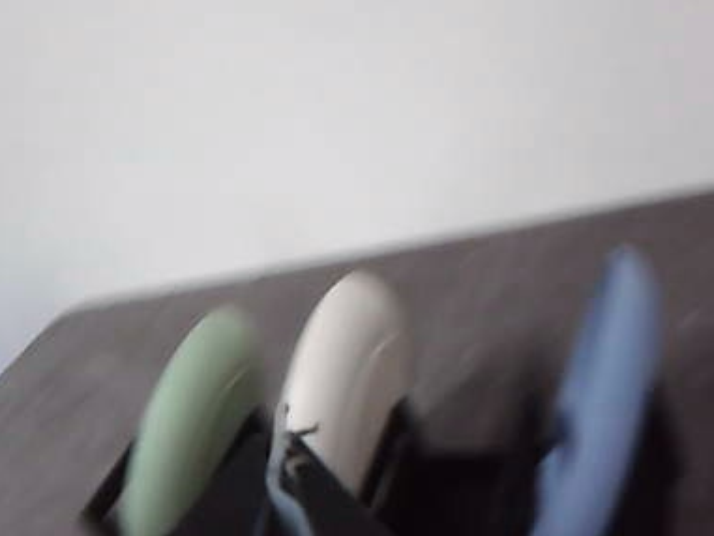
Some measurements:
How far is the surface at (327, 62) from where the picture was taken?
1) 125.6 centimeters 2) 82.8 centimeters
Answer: 2) 82.8 centimeters
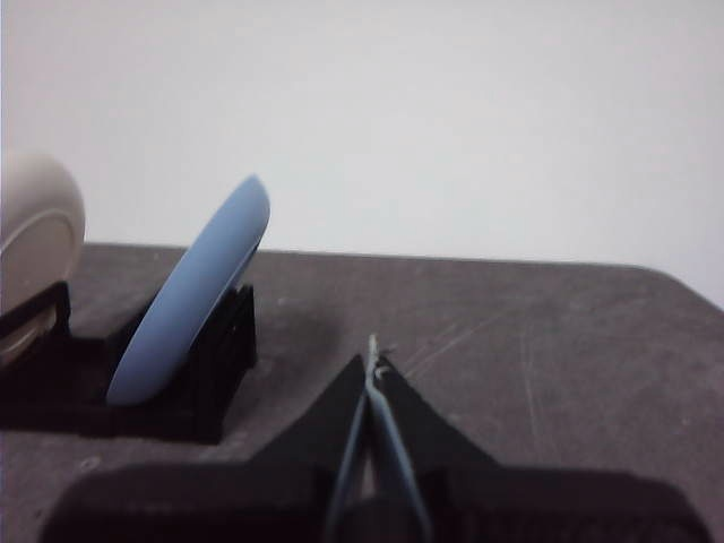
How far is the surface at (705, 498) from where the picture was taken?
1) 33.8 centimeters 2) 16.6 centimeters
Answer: 1) 33.8 centimeters
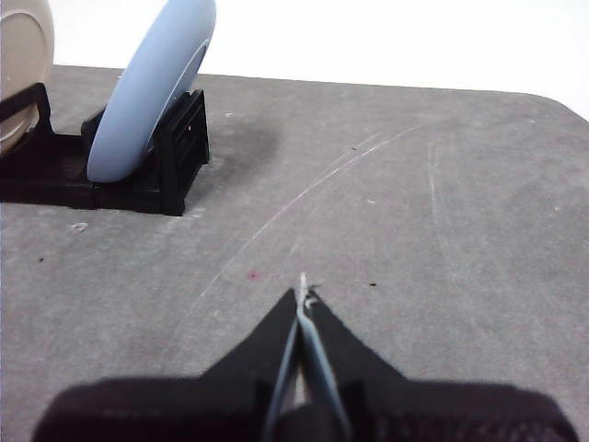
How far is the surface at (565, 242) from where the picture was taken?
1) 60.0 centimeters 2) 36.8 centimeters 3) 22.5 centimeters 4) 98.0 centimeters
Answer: 2) 36.8 centimeters
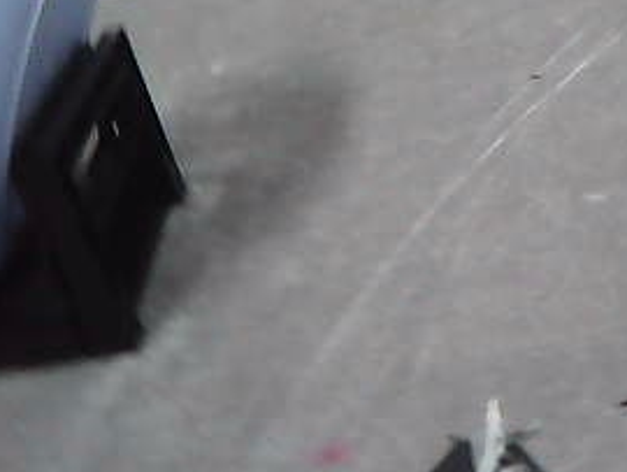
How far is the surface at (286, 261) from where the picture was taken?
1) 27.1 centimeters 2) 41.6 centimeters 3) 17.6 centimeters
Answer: 2) 41.6 centimeters
